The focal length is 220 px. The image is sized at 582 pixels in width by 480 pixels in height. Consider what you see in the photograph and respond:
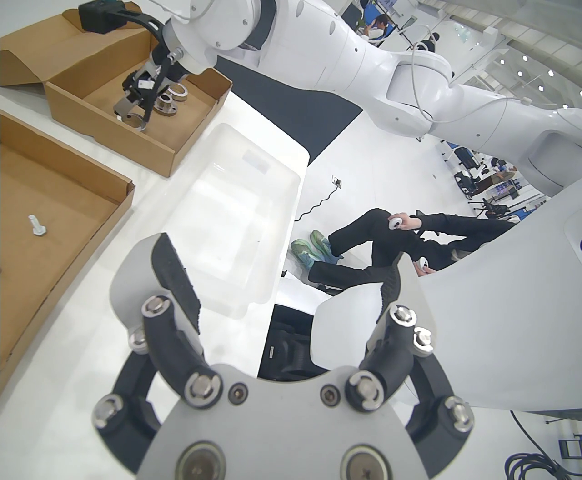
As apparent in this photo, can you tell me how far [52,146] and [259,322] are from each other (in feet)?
1.324

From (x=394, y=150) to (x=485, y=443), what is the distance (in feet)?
13.246

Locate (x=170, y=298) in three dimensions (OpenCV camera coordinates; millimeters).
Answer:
(-42, 21, 79)

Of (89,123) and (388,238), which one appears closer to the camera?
(89,123)

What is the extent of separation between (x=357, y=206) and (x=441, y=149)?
581.8 centimetres

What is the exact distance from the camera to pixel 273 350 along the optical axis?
0.844 metres

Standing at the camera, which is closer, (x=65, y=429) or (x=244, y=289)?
(x=65, y=429)

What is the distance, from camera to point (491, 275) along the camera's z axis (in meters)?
0.288

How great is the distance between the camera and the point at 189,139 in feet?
1.294

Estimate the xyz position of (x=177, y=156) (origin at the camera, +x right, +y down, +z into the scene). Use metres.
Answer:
(-0.189, -0.154, 0.381)

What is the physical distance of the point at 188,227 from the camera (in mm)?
392

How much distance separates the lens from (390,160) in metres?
3.450

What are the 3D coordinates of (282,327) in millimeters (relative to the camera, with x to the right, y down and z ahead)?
(-4, 357, 914)

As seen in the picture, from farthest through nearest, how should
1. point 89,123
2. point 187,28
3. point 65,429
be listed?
point 89,123 > point 187,28 > point 65,429

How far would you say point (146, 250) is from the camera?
8.9 cm

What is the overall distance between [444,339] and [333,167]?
7.329 feet

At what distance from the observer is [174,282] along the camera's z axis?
0.299 feet

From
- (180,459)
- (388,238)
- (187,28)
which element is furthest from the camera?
(388,238)

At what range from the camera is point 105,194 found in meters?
0.325

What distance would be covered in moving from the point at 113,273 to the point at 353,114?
3.826 ft

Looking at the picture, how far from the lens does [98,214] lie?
1.044ft

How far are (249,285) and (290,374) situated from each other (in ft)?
1.870
